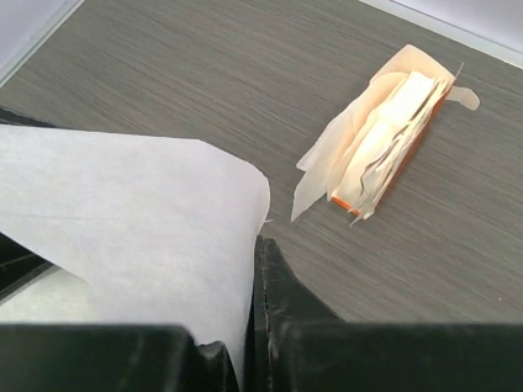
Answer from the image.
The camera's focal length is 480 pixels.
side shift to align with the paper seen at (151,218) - 1.0 in left
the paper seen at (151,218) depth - 4.7 in
